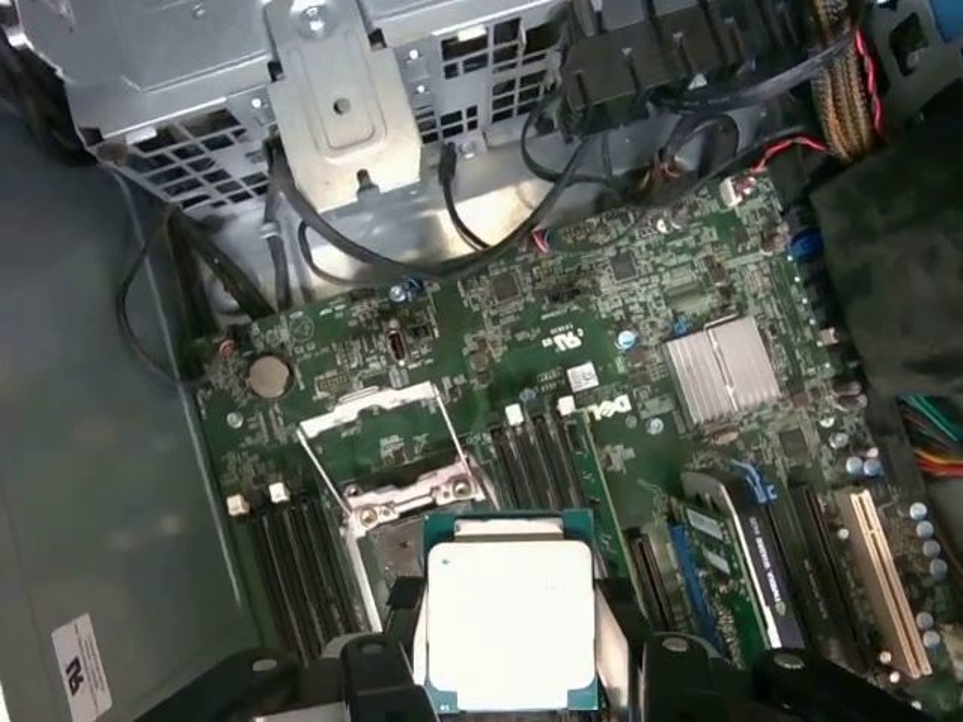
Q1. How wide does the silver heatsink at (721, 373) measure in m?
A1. I'd put it at 0.044 m.

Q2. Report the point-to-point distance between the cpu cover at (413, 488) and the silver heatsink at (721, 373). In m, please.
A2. Around 0.154 m.

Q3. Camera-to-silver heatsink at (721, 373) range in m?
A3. 0.278 m or so.

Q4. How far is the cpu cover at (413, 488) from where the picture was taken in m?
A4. Estimated at 0.280 m.

